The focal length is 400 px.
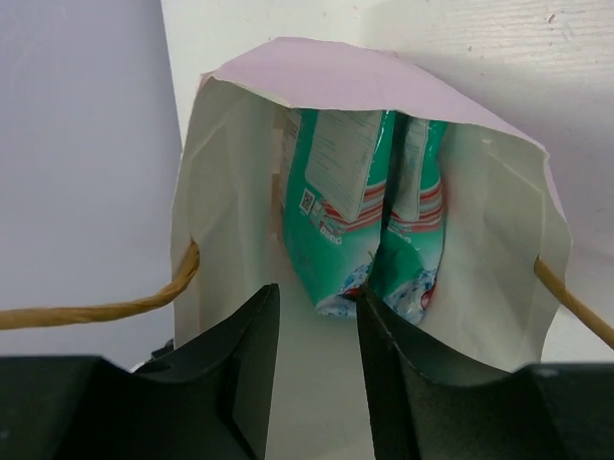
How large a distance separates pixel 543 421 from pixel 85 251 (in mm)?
709

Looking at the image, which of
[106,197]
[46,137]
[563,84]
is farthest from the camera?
[106,197]

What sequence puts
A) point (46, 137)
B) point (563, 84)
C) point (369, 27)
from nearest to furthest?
1. point (563, 84)
2. point (369, 27)
3. point (46, 137)

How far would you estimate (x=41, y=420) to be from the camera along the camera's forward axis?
0.103ft

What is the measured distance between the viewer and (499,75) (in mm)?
212

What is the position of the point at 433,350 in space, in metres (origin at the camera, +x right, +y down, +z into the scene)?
(0.028, 0.026, 0.085)

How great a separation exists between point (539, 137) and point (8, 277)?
0.68m

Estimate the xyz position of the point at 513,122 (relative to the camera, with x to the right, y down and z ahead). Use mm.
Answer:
(112, -59, 211)

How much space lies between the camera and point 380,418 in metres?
0.09

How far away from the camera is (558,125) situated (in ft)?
0.63

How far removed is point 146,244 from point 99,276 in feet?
0.29

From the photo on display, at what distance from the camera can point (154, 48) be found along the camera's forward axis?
2.023 ft

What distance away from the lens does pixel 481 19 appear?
21.3 centimetres

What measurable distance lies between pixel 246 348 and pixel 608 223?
0.19m

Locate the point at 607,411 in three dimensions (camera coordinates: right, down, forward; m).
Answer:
(0.024, 0.015, 0.030)

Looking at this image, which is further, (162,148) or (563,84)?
(162,148)

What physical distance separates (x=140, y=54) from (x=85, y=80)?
0.09 metres

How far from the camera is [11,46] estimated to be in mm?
522

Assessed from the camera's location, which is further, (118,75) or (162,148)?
(162,148)

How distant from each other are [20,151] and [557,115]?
0.64 m

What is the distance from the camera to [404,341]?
9.0 cm

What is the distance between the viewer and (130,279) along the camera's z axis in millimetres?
689

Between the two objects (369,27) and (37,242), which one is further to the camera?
(37,242)
